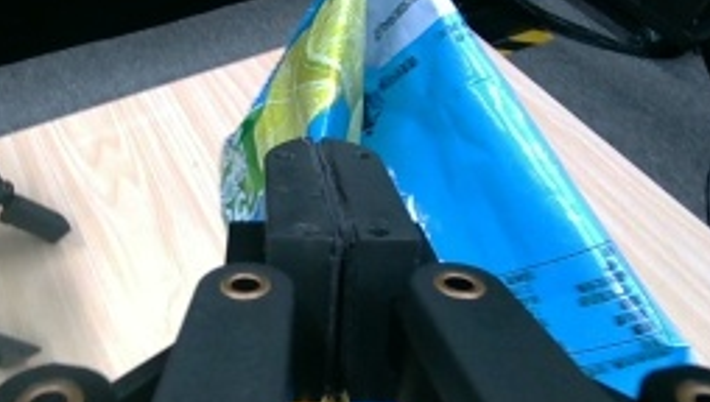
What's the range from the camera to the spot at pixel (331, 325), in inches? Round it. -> approximately 3 inches
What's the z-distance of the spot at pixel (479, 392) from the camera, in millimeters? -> approximately 58 millimeters
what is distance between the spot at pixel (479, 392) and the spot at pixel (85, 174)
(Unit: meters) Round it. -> approximately 0.41 meters
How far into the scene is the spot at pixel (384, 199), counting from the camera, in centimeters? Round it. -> approximately 9 centimeters
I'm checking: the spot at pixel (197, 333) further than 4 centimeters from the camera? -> yes
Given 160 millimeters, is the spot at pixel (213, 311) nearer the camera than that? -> yes
